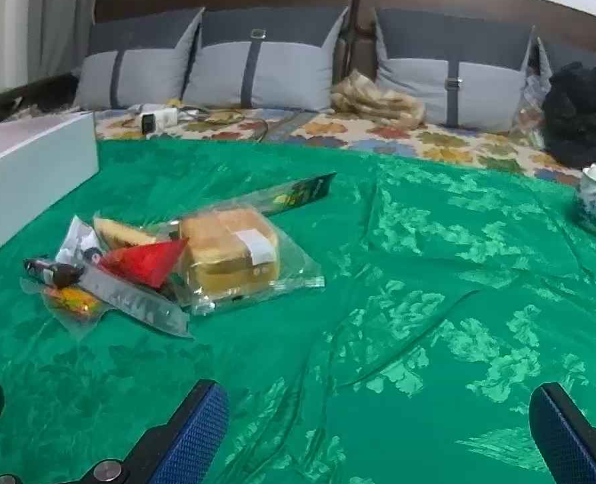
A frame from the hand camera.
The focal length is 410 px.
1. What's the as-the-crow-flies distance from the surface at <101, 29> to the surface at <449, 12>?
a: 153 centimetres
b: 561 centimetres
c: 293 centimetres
a
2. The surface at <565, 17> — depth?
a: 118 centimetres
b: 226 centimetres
a
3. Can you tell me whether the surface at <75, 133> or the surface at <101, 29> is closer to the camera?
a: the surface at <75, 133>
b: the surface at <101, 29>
a
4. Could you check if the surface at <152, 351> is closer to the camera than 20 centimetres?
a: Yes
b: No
b
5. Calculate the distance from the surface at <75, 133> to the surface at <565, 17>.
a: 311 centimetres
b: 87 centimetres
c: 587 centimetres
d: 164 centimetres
d
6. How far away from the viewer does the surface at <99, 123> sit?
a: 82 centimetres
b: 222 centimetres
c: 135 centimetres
c
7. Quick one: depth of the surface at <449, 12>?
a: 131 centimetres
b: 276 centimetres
a
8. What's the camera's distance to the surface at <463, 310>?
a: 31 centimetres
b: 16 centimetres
a
